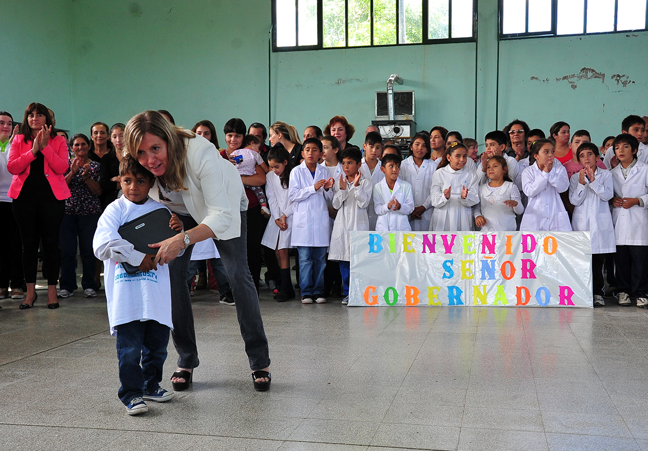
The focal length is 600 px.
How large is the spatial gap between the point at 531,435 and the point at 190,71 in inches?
437

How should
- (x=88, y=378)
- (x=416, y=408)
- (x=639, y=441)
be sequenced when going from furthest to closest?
(x=88, y=378), (x=416, y=408), (x=639, y=441)

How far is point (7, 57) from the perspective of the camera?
10.7m

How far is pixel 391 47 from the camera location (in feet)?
37.0

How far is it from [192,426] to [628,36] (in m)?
10.6

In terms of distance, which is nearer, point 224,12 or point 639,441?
point 639,441

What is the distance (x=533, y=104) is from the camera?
10781 millimetres

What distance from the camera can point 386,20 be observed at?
11.3 meters

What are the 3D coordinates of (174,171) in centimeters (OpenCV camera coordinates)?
(-63, -23, 254)

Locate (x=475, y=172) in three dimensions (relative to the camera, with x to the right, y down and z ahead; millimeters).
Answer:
(1490, -517, 5875)

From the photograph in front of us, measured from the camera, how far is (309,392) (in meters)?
2.82

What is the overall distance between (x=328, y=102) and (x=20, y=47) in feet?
19.0

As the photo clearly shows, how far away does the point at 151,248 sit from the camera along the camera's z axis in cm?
254

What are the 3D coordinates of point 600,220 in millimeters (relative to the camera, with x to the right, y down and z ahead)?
(2541, -49, 5492)

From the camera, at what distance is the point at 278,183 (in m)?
6.02

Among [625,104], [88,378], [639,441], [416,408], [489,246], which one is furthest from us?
[625,104]

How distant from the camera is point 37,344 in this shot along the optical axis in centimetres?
391

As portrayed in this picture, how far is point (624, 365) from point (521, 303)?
1894 millimetres

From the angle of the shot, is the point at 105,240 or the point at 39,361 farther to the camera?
the point at 39,361

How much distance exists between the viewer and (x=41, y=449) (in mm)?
2182

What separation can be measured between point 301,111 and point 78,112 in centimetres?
483

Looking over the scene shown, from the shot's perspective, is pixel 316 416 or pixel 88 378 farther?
pixel 88 378

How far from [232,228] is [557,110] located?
944 centimetres
